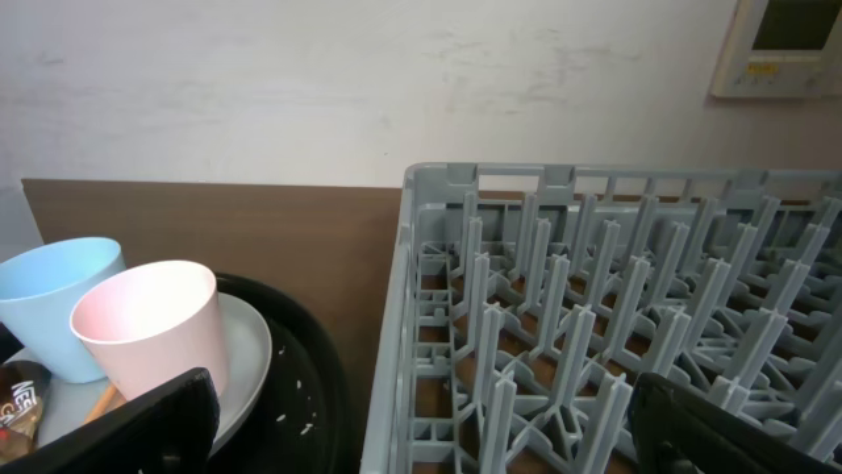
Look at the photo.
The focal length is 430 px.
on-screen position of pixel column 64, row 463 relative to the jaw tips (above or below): Below
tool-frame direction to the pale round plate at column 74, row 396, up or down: Down
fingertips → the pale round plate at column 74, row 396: 12in
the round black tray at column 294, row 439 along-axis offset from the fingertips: 4in
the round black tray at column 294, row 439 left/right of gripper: Left
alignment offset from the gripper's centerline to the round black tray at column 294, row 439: Left by 3in, then down by 6in
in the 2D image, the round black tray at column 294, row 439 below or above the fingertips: Below
